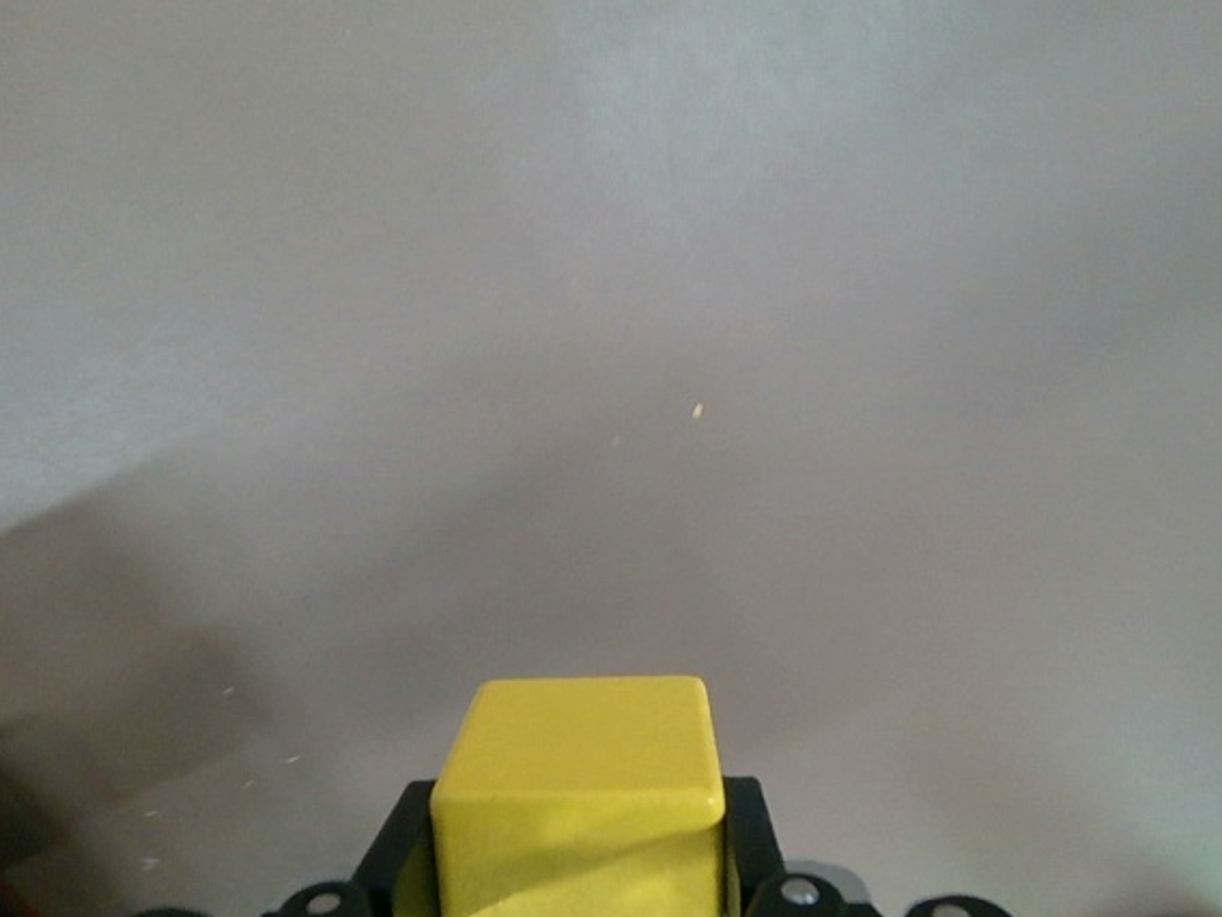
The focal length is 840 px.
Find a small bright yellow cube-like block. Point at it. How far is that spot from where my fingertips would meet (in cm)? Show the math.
Where the fingertips would meet: at (582, 819), depth ≈ 16.4 cm
Small bright yellow cube-like block: at (579, 847), depth ≈ 13.4 cm
Ahead = object depth − fingertip depth = 13.4 − 16.4 = -3.0 cm
Right of the fingertips ≈ 0.1 cm
Down from the fingertips ≈ -0.6 cm
Straight-line distance = √(ahead² + right² + down²) = √((-3.0)² + 0.1² + (-0.6)²) = 3.1 cm
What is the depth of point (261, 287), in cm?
40.1
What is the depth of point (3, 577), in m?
0.444
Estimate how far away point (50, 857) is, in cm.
50.2
